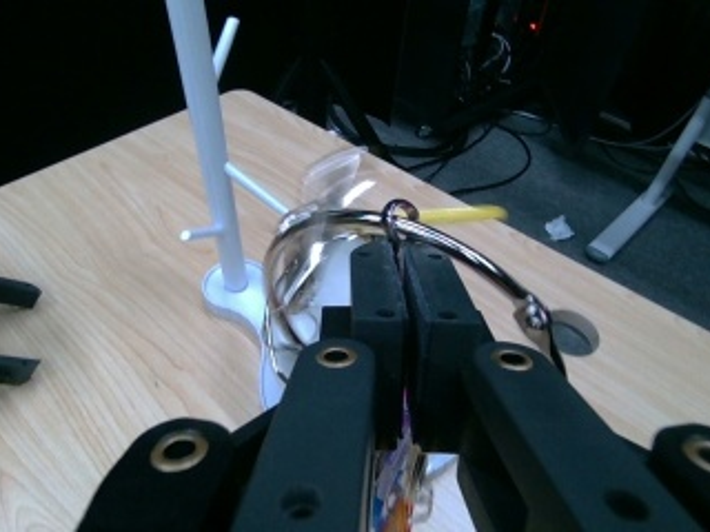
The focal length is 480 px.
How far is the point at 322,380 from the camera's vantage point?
0.221 ft

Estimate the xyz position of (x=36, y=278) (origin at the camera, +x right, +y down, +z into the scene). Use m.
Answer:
(-0.291, 0.011, 0.440)

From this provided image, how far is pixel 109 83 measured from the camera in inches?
43.61

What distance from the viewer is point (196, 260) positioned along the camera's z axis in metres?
0.460

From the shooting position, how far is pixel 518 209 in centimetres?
156.1

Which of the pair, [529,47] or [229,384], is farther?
[529,47]

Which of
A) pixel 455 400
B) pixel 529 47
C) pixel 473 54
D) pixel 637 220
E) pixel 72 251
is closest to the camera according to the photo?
pixel 455 400

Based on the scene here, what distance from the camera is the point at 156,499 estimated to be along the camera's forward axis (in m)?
0.050

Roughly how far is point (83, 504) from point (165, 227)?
26.6cm

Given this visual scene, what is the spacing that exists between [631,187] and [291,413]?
188.3 centimetres

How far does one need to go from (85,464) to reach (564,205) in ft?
5.124

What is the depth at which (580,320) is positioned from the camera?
429mm

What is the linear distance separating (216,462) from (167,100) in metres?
1.360

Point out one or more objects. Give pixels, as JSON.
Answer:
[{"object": "key ring", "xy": [409, 231]}]

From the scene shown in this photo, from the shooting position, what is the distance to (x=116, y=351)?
388mm

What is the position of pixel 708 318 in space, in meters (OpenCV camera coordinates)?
(0.946, 0.140, 1.276)

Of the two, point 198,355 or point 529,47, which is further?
point 529,47

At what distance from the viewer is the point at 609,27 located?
136.2 cm
